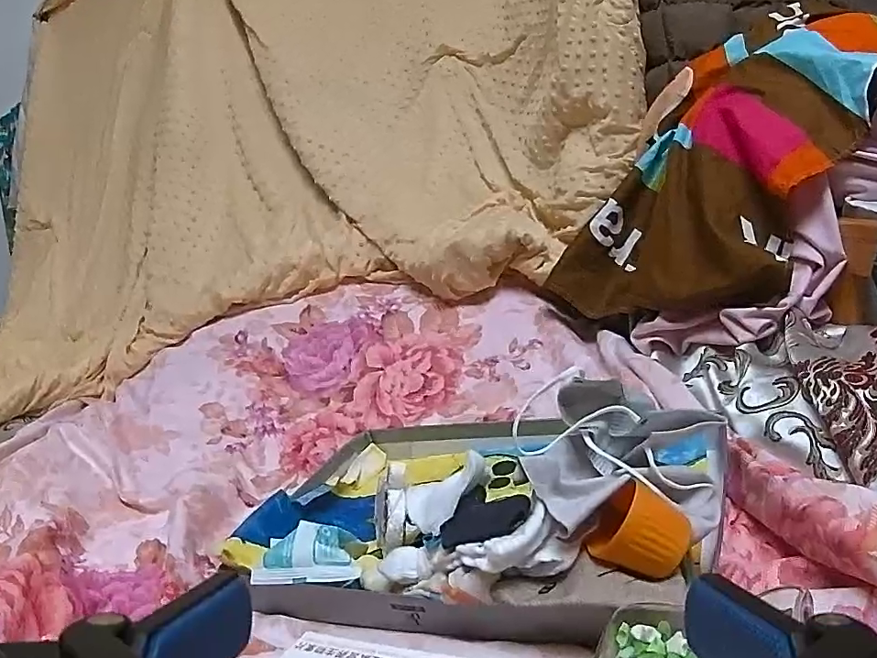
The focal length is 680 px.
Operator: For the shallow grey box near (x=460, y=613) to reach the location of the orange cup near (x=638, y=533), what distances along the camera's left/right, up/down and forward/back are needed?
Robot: right 8.9cm; up 5.3cm; back 4.6cm
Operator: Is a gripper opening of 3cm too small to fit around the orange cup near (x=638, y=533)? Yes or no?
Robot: yes
